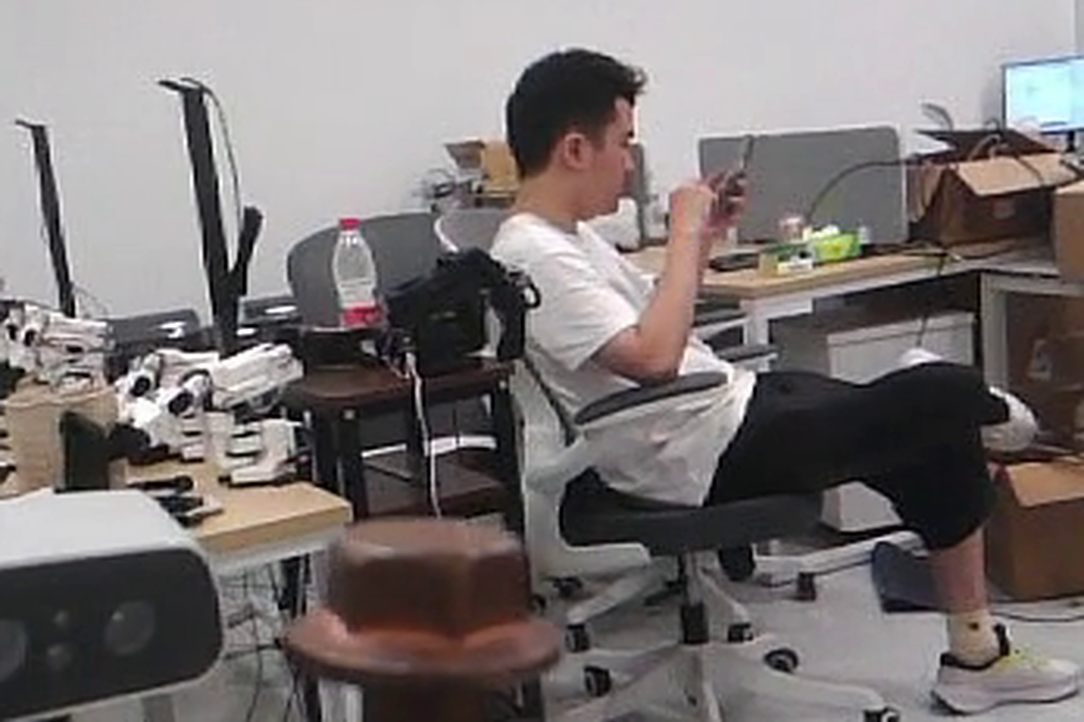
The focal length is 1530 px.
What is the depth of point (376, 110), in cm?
476.1
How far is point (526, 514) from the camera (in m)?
2.66
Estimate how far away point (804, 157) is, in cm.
376.4
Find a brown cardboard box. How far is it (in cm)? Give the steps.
Pixel: (1051, 539)
Edge pixels: (1054, 464), (1054, 595)
Size in the image = 595 - 464 = 131 px
True size ≈ 28.4 cm
Depth = focal length · true size / size in the image = 1530 · 28.4 / 131 = 331.7 cm
